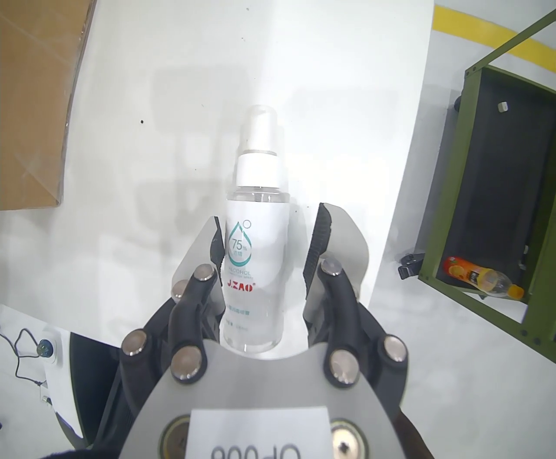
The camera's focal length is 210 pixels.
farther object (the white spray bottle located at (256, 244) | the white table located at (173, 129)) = white table
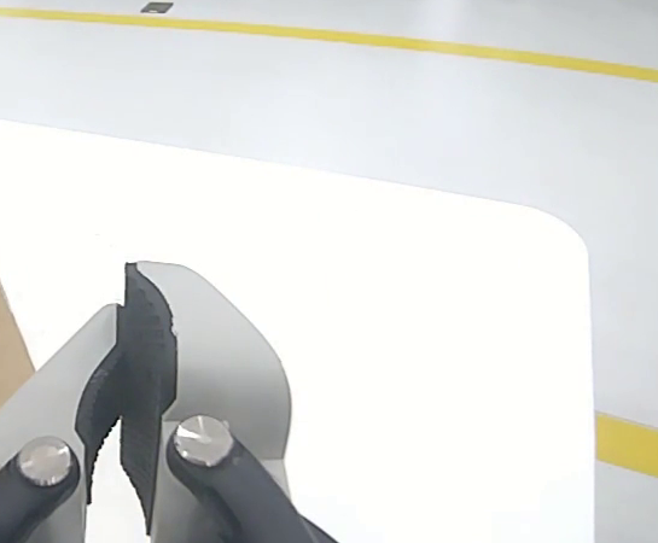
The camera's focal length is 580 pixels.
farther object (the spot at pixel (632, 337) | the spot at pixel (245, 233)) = spot at pixel (632, 337)
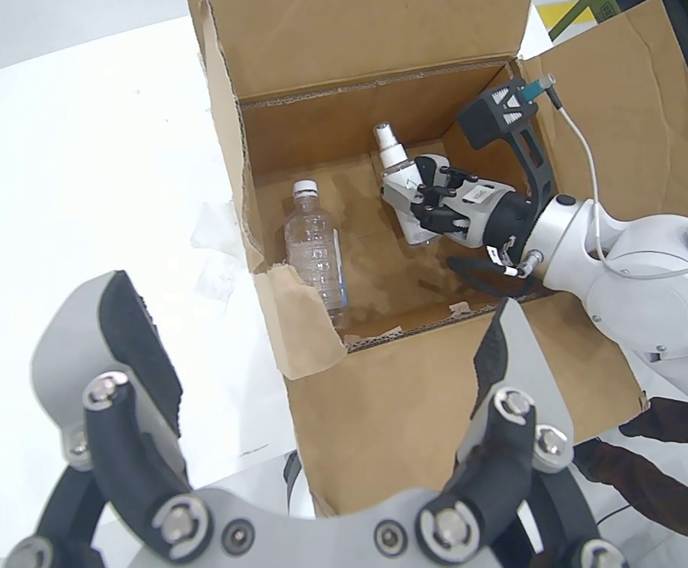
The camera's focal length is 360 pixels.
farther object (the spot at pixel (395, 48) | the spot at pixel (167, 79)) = spot at pixel (167, 79)
